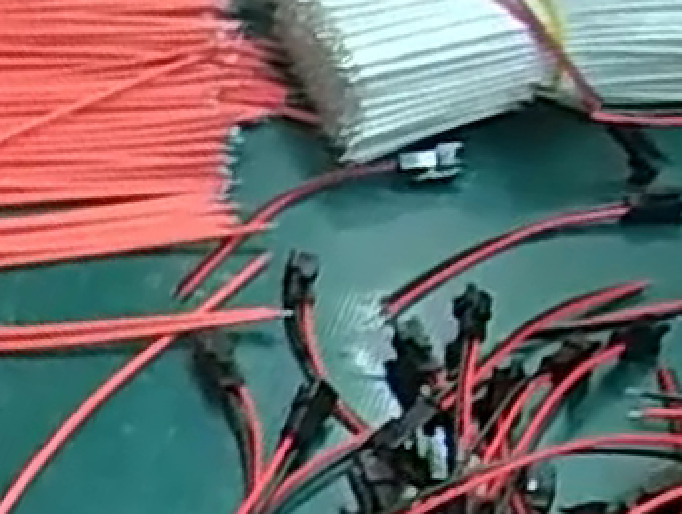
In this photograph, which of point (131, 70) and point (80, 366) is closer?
point (80, 366)

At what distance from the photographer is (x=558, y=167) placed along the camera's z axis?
1.367ft

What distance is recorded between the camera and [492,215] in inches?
16.51

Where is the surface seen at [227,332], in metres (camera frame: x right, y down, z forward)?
(-0.028, 0.018, 0.362)

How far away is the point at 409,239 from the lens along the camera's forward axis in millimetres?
419

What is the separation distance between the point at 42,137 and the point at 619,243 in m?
0.160

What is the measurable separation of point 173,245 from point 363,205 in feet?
0.188

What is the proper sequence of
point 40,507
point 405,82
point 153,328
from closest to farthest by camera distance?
point 40,507 → point 153,328 → point 405,82

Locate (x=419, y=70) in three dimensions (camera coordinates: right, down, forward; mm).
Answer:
(21, -51, 412)

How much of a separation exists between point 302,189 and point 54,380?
93 mm

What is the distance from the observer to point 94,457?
13.12 inches

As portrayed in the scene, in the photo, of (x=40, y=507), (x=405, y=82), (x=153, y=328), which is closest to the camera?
(x=40, y=507)

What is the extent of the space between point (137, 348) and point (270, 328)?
3.3 centimetres

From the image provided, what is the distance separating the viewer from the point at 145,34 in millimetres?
435

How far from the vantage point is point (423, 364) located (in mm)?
350

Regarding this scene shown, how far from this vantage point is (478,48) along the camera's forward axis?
0.414 m

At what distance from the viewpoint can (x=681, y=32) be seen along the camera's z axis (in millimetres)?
434

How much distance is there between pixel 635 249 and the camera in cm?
41.2

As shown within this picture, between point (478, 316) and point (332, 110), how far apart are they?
8.7 cm

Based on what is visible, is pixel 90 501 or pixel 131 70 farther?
pixel 131 70

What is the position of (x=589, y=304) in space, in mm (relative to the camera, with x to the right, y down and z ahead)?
(62, 12, 376)

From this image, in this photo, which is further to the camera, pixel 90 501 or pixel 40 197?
pixel 40 197

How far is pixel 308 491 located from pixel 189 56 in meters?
0.157
